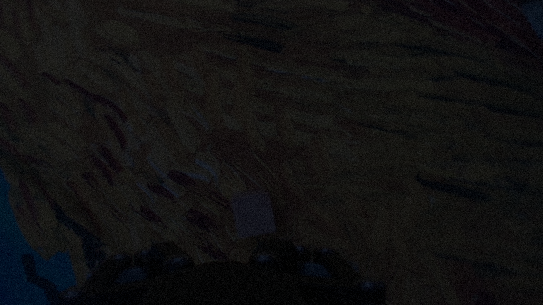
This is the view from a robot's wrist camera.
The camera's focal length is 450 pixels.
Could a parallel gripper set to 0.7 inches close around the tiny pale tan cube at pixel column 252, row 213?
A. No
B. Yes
A.
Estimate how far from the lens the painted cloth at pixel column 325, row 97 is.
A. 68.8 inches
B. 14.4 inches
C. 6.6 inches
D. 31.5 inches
B.
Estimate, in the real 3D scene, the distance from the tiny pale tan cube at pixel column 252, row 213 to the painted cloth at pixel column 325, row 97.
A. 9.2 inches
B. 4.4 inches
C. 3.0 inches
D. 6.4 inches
B.
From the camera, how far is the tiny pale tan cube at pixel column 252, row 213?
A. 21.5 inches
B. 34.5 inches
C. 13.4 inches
C.
